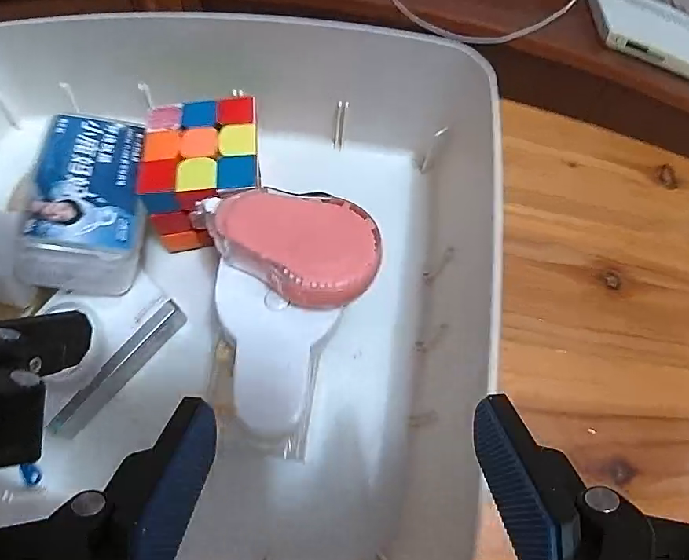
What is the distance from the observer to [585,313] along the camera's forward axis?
0.245 m

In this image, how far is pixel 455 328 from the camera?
18.8cm

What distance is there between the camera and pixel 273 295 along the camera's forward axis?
7.36 inches

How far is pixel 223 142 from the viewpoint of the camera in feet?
0.674

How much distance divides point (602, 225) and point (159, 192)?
0.248m

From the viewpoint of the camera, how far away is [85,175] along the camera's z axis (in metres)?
0.192

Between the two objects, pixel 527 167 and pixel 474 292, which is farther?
pixel 527 167

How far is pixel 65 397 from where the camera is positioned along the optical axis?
189 millimetres

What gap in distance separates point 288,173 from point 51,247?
0.135 metres

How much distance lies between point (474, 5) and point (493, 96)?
2.434 ft

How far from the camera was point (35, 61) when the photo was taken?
224 mm

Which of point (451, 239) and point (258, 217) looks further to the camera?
point (451, 239)

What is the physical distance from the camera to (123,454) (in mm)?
201

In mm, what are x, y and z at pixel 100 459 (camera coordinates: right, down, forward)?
(-116, 85, 198)

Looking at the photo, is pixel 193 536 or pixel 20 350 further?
pixel 193 536

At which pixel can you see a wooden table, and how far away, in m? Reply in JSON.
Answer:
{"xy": [615, 258], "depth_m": 0.259}

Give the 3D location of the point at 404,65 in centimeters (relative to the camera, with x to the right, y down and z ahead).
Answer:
(2.9, -10.2, 21.3)

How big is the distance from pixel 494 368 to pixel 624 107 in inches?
36.53
